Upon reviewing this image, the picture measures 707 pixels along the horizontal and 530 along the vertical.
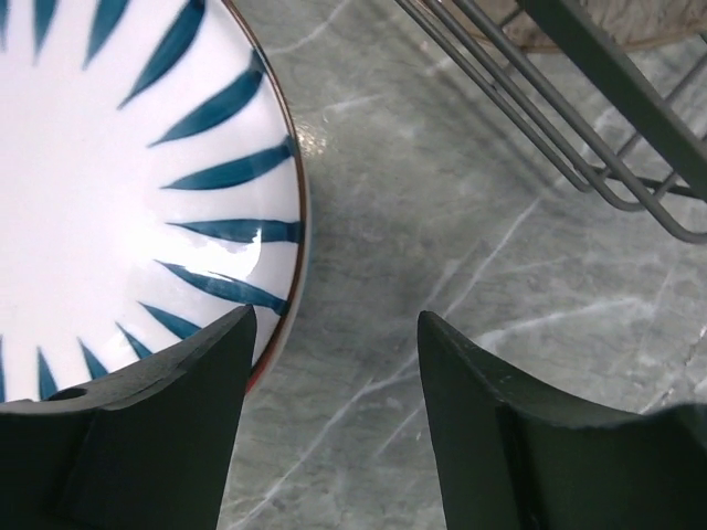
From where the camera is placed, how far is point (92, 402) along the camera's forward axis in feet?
0.225

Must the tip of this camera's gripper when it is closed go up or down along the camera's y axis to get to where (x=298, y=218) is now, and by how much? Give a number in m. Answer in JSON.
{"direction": "up", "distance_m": 0.035}

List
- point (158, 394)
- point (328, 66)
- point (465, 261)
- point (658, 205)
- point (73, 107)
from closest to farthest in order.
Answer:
point (158, 394), point (658, 205), point (73, 107), point (328, 66), point (465, 261)

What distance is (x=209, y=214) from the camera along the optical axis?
15.5 centimetres

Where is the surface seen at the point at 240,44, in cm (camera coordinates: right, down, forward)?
(-3.5, -6.9, 13.3)

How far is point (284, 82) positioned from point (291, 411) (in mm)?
151

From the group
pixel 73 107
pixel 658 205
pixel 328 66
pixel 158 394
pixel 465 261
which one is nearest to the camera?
pixel 158 394

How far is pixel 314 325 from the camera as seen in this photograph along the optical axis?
0.666ft

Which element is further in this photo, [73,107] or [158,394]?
[73,107]

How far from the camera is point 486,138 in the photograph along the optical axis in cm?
19.5

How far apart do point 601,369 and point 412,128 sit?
0.160 meters

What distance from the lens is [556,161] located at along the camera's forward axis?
19.9cm

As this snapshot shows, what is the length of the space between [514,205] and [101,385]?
18.2cm

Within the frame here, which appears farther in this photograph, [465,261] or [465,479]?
[465,261]

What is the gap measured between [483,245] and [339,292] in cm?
7.2

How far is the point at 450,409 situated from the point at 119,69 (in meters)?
0.146

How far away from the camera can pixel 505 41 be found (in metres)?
0.113

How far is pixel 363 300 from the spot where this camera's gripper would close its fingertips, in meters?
0.055

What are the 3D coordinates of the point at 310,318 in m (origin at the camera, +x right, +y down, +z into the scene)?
(-0.019, 0.024, 0.202)

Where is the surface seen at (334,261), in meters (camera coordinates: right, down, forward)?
(-0.008, -0.003, 0.198)

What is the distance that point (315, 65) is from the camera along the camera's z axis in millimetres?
181

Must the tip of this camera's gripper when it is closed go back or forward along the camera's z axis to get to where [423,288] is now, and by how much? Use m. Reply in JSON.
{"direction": "forward", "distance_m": 0.057}

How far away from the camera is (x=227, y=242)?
0.512 feet

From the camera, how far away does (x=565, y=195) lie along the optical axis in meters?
0.205

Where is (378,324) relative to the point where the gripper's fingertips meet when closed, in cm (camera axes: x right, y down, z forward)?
(1.8, 0.9, 5.7)

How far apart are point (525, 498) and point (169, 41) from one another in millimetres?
154

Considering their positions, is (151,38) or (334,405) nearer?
(151,38)
